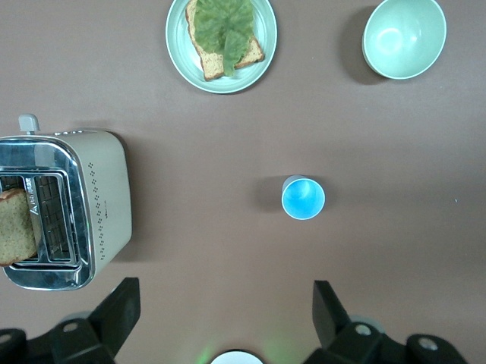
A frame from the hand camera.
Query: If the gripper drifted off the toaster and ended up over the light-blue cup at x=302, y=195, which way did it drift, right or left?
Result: right
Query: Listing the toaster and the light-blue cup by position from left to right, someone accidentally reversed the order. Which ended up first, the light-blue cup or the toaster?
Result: the light-blue cup
